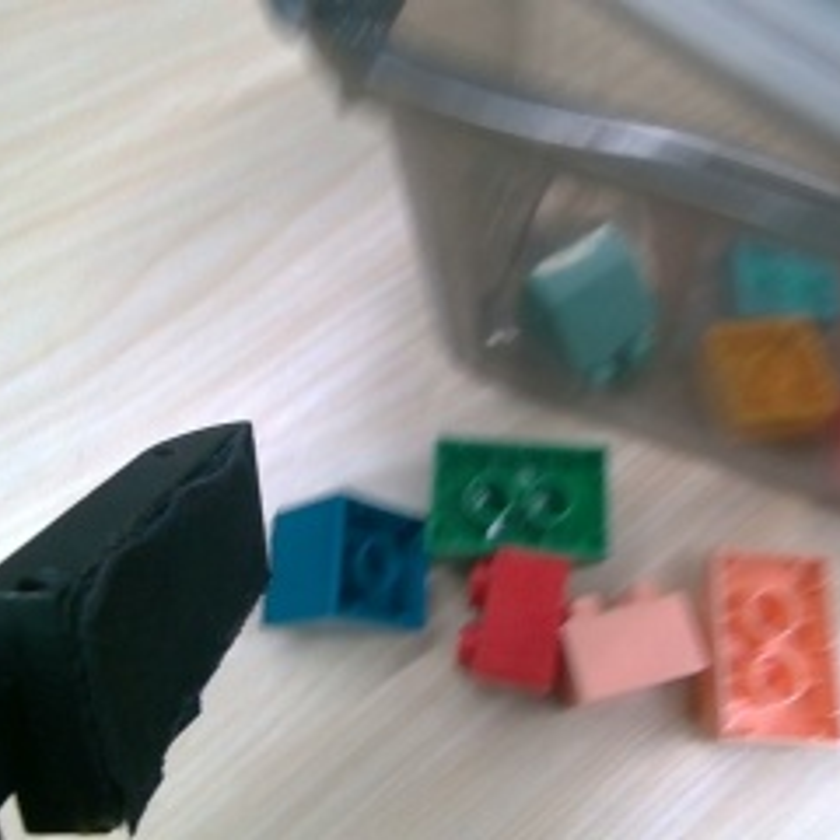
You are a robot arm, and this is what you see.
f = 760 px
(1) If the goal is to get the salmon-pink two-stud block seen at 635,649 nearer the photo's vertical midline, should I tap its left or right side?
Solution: right
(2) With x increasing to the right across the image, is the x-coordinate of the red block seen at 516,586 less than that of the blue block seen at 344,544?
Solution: no
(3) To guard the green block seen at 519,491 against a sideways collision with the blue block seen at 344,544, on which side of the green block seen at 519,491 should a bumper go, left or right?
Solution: left
